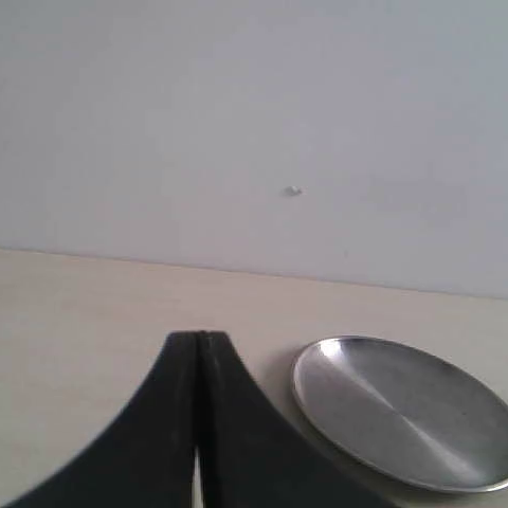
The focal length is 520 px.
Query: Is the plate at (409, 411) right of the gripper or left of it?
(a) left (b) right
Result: b
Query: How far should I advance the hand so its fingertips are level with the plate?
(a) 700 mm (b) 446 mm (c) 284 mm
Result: c
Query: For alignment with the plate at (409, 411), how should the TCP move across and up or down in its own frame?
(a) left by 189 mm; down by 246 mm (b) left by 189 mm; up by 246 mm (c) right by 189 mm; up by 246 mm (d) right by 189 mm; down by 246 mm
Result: d
